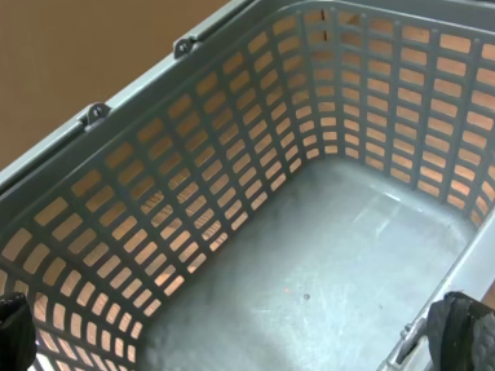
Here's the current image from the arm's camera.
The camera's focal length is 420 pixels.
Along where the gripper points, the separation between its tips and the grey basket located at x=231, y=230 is 36.2 cm.
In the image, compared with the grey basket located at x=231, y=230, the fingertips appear lower.
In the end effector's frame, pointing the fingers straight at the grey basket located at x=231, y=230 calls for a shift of 0.7 cm left and 22.9 cm down.
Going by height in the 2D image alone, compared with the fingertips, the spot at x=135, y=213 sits higher.
